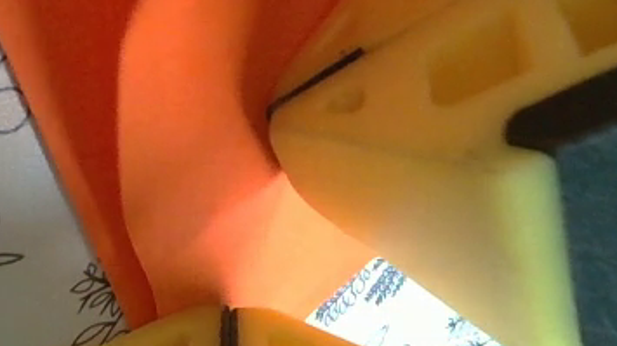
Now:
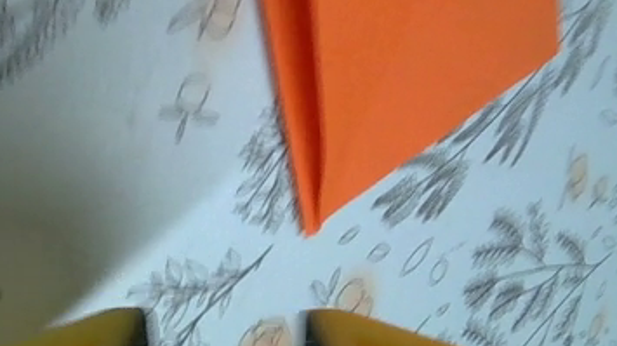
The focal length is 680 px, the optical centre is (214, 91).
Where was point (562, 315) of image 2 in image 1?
out of view
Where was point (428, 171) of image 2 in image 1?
hidden
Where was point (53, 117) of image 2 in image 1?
out of view
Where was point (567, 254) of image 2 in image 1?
hidden
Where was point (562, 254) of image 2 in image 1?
hidden
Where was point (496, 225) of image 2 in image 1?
hidden
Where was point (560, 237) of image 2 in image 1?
hidden
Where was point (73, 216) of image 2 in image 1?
out of view
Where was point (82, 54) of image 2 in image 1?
out of view
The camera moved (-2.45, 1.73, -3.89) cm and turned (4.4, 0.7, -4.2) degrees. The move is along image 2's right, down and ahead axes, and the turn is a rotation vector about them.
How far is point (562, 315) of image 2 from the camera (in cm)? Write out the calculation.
In image 1: out of view, so can't triangulate
Estimated depth ≈ 21.3 cm
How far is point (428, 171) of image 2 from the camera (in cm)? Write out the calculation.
In image 1: hidden, so can't triangulate
Estimated depth ≈ 15.3 cm
